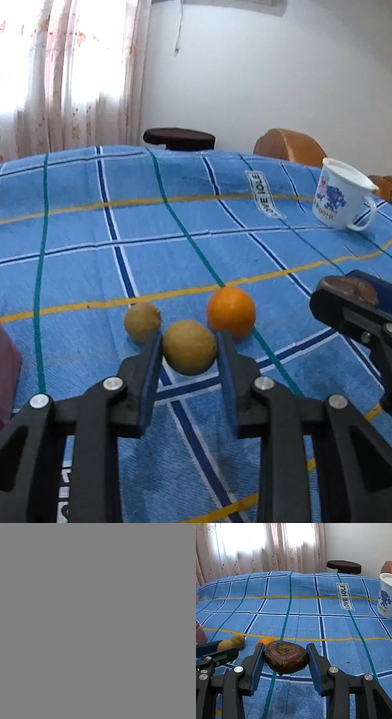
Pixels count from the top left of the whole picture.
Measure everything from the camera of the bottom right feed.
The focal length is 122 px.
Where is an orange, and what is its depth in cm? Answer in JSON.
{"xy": [265, 639], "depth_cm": 18.5}
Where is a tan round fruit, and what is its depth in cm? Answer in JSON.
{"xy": [224, 645], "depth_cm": 15.2}
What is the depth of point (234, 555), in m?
1.044
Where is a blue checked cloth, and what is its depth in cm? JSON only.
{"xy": [343, 629], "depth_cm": 22.1}
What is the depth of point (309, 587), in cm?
33.8
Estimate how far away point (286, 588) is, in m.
0.358
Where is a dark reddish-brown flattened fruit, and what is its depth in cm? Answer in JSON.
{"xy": [286, 656], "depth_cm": 9.9}
